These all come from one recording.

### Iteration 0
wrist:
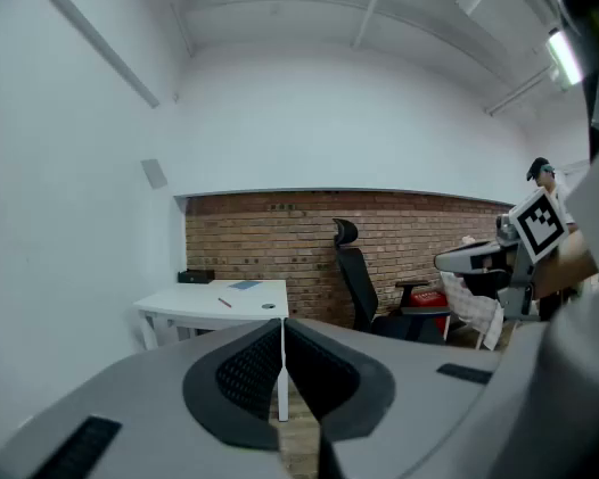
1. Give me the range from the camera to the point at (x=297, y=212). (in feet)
4.3 feet.

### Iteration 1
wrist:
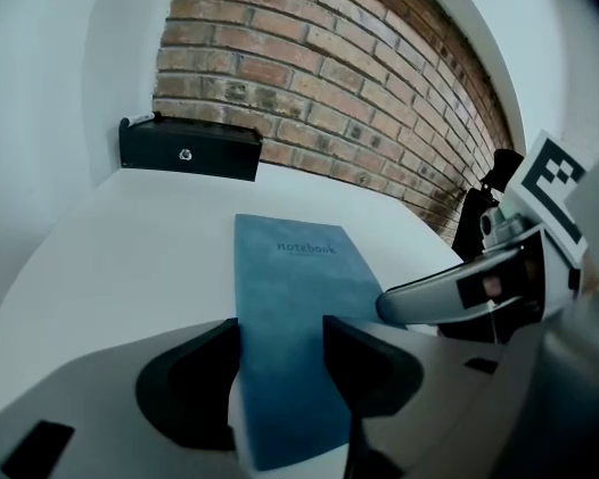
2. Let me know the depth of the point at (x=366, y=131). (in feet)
1.4 feet.

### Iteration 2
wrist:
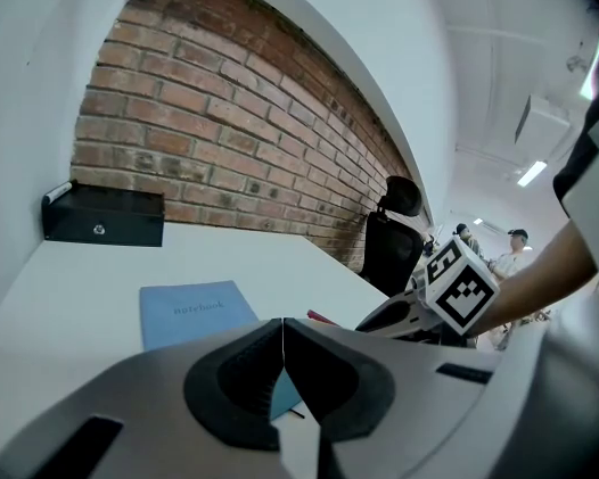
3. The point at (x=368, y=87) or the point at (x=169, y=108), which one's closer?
The point at (x=169, y=108).
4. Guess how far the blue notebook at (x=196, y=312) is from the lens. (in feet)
0.6 feet.
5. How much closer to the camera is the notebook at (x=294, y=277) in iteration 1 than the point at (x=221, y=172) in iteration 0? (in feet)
3.2 feet.
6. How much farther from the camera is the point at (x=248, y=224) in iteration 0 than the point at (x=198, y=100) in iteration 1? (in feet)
3.3 feet.
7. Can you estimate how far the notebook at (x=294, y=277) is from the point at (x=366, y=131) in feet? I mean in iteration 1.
1.6 feet.
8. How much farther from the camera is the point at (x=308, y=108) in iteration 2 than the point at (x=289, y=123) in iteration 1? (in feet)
0.5 feet.
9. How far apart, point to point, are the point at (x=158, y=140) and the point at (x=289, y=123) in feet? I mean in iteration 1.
1.0 feet.
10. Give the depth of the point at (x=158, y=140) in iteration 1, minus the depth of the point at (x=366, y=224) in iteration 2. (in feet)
-3.4 feet.
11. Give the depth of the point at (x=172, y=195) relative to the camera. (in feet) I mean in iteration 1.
0.6 feet.
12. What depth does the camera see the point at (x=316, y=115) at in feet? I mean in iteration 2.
1.8 feet.
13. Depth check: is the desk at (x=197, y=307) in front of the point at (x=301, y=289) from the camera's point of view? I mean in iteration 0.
Yes.
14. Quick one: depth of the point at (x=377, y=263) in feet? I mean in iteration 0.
4.6 feet.
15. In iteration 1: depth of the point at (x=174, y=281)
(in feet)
0.4 feet.
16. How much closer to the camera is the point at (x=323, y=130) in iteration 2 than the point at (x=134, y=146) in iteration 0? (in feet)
0.5 feet.
